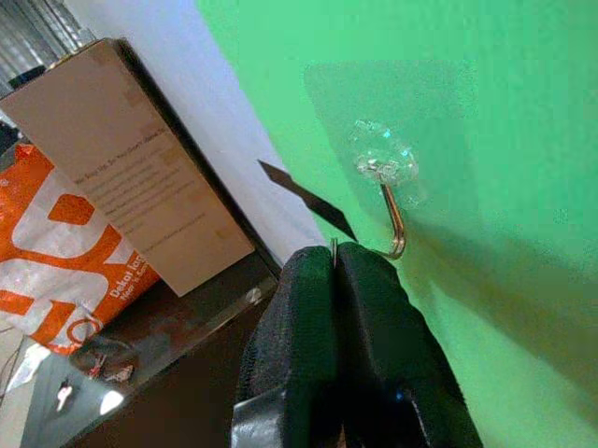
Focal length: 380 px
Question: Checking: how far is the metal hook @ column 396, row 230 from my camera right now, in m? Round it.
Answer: about 0.10 meters

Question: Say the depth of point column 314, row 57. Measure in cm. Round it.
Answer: about 10 centimeters

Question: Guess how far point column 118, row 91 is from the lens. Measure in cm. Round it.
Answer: about 52 centimeters

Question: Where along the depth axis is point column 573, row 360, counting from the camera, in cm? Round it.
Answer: about 8 centimeters

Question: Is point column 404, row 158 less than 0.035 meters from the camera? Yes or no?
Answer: no

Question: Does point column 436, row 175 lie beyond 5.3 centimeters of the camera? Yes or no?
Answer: yes

